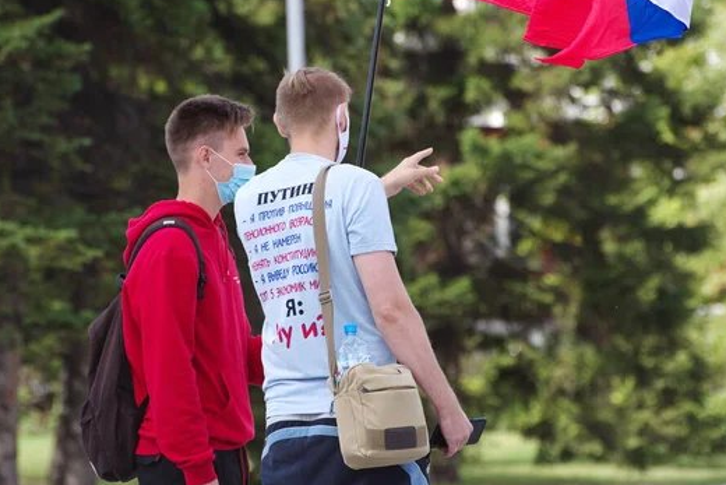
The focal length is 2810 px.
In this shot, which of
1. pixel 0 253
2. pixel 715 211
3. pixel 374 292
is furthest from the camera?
pixel 715 211

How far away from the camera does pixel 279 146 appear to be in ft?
81.9

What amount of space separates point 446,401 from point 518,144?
2995 cm

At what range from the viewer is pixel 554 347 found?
137 feet

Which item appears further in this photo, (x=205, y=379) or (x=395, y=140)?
(x=395, y=140)

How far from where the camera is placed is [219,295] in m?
7.59

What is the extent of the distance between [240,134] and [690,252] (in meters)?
34.4

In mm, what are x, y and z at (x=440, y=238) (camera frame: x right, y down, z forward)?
(1129, -61, 40949)

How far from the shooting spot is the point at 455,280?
35.9 meters

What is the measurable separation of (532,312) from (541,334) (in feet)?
3.22

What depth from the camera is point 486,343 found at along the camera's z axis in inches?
1623

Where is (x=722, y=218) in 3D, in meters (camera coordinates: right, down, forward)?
(6.69, -0.44, 52.34)

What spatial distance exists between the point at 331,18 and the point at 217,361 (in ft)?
67.7

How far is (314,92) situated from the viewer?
680 cm

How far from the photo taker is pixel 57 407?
6098cm

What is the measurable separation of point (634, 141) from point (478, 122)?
2575 millimetres

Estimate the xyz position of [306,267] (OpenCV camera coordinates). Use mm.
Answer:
(-134, 60, 6663)

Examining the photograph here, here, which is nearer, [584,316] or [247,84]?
[247,84]

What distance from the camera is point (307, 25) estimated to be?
28.2 metres

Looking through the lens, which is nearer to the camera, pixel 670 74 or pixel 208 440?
pixel 208 440

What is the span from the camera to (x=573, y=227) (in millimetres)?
41509

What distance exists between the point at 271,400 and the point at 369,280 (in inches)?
19.1

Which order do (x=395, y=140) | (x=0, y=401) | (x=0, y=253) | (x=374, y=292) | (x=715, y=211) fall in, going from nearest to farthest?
(x=374, y=292)
(x=0, y=253)
(x=0, y=401)
(x=395, y=140)
(x=715, y=211)
